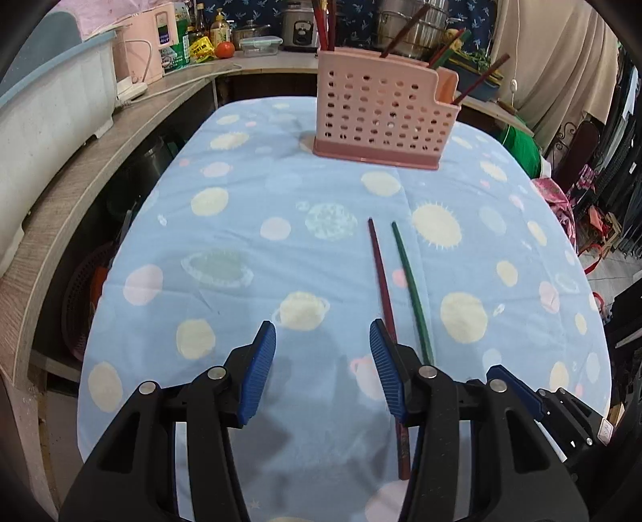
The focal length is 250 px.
Prompt: Checking: how far is the dark red chopstick at (380, 277) from my camera right now? A rough figure will do. Reply in plain English.
Response: About 21 centimetres.

Prompt: Checking: how far is the surface at (505, 135) from my camera right now? A rough figure will do. Reply in plain English.
Response: About 73 centimetres.

Prompt: Checking: how far is the pink perforated holder at (379, 107) from my camera right now? A rough figure will do. Reply in plain English.
Response: About 25 centimetres.

Prompt: Checking: how far is the green chopstick at (410, 281) from my camera right now? A rough figure will do. Reply in plain English.
Response: About 21 centimetres.

Prompt: Checking: how far is the bench at (249, 257) from my camera right now? A rough figure will do. Reply in plain English.
Response: About 22 centimetres.

Prompt: Checking: how far is the surface at (258, 226) from my camera right now? A rough figure will do. Reply in plain English.
Response: About 24 centimetres.

Prompt: how far is the dark red chopstick at (380, 277) from the bench at (249, 257) in real life
A rough figure will do. Reply in plain English.
Response: Close to 12 centimetres.

Prompt: I want to know how far the surface at (327, 59) is from the camera. A rough figure will do. Reply in plain English.
Response: The surface at (327, 59) sits about 20 centimetres away.

